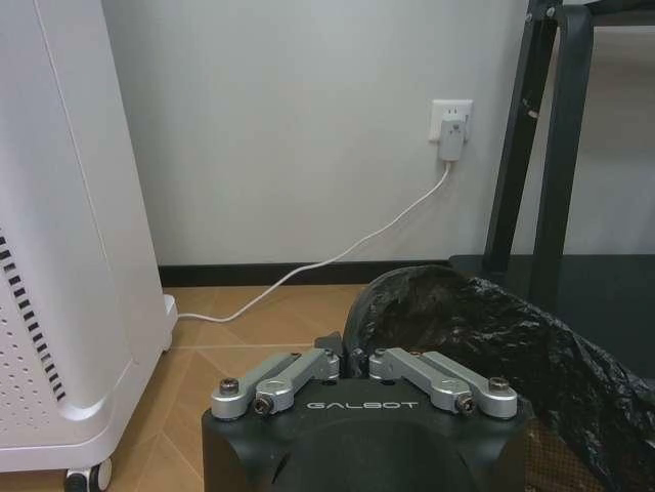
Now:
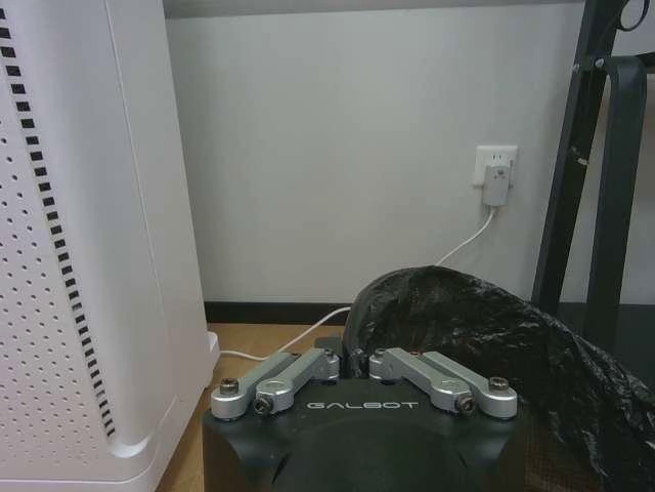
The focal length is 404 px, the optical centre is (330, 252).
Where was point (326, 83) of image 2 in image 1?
[278, 32]
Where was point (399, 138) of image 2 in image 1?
[355, 92]
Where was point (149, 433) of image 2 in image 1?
[104, 395]
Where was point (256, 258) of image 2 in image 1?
[212, 219]
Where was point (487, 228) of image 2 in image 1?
[443, 182]
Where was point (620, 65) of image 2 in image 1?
[569, 15]
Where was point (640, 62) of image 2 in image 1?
[588, 11]
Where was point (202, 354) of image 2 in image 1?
[158, 317]
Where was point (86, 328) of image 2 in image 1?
[23, 290]
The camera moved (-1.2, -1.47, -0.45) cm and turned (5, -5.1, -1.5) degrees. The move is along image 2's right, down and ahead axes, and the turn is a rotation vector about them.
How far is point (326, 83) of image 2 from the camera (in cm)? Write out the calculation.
Match in image 1: (278, 32)
Lens distortion: small
Corrected for the turn = (278, 32) rotated by (-5, 5.1, 1.5) degrees = (321, 76)
Parallax in y = 76 - 83 = -7 px, too small to triangulate
Depth by eye: about 80.7 cm
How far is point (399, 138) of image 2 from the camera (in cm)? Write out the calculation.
Match in image 1: (355, 92)
Lens distortion: small
Corrected for the turn = (355, 92) rotated by (-5, 5.1, 1.5) degrees = (394, 131)
Parallax in y = 131 - 138 = -7 px, too small to triangulate
Depth by eye: about 83.8 cm
